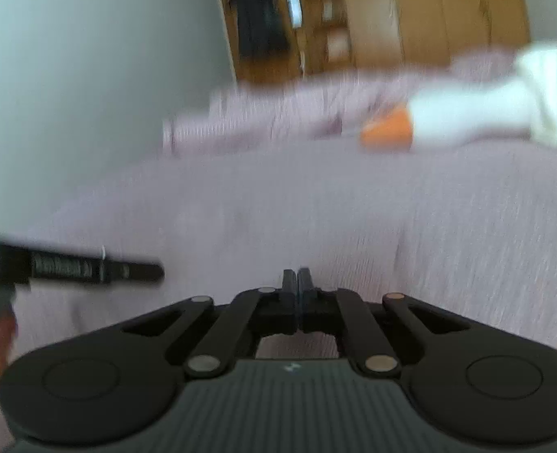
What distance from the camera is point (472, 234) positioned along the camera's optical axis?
28.6cm

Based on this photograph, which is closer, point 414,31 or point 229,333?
point 229,333

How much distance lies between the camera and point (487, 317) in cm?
18.6

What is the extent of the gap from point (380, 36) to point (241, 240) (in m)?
2.479

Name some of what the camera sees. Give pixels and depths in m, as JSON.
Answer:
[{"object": "garment", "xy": [258, 23], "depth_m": 2.527}, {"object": "bed", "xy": [479, 190], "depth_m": 0.373}]

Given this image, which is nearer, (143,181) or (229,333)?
(229,333)

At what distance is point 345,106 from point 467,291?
29.22 inches

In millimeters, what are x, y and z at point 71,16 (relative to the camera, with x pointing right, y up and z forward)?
(-1491, 1417, 1356)

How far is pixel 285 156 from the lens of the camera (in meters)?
0.715

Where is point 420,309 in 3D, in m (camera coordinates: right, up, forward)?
(0.041, -0.025, 0.080)

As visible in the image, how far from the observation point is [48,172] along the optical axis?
1503 millimetres

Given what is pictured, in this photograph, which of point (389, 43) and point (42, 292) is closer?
point (42, 292)

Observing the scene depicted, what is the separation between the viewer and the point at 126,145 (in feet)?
6.726

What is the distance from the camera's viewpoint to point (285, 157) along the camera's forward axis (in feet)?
2.312

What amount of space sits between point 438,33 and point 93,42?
2.706m

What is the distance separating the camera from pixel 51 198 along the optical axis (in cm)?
154.7

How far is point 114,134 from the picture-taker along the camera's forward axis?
1.936 metres

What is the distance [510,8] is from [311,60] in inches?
81.29
